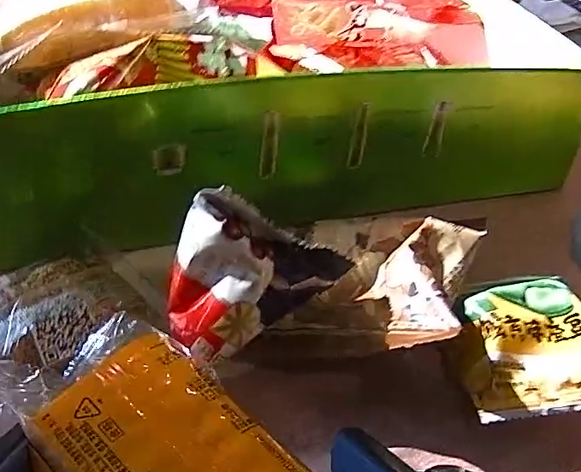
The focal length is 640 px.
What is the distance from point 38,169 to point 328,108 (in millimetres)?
102

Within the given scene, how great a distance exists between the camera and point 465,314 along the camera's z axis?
0.21 m

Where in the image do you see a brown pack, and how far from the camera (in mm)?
[400, 273], 202 mm

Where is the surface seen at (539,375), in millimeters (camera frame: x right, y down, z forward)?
(81, 43, 192)

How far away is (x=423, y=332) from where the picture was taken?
0.18 meters

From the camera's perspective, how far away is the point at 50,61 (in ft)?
0.77

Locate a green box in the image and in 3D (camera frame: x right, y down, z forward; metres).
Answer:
(271, 153), at (-0.006, -0.030, 0.230)

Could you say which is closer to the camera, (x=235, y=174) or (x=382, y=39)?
(x=235, y=174)

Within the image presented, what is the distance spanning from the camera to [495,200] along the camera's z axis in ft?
0.95

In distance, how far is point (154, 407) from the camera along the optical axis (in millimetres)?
125

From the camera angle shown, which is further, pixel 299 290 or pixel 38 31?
pixel 38 31

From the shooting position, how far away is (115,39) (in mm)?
237

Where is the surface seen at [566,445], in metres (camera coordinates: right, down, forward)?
(0.095, 0.067, 0.193)

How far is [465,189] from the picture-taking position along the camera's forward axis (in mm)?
278

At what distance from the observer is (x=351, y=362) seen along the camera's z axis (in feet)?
0.68

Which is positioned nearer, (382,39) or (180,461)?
(180,461)

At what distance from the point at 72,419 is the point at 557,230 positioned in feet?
0.77

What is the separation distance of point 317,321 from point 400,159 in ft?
0.30

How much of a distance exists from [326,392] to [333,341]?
0.02m

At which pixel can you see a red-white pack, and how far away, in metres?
(220,264), 0.176 metres
